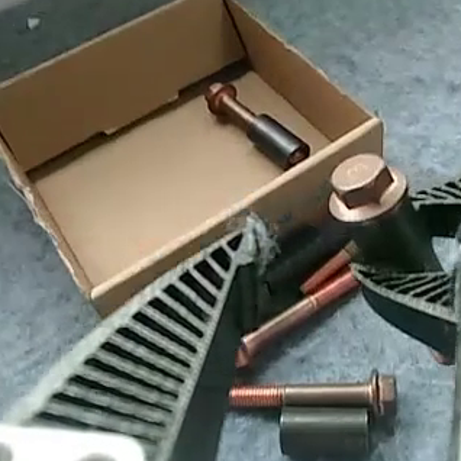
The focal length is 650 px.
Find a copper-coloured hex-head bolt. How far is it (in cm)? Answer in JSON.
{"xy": [368, 189], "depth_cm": 16.1}
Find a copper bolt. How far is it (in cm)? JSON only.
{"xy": [342, 286], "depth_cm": 30.0}
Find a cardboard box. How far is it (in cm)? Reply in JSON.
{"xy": [113, 150], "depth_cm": 37.9}
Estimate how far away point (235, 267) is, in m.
0.11
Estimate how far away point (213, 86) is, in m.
0.38
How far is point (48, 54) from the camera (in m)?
0.45
